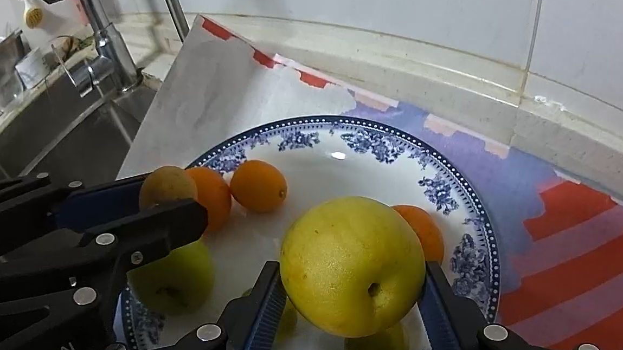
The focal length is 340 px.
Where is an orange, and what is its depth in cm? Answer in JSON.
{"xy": [429, 227], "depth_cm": 15.0}
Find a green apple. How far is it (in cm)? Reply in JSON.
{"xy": [176, 284], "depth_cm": 14.1}
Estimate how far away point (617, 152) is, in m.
0.16
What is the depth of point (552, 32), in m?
0.15
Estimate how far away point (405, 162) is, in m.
0.21
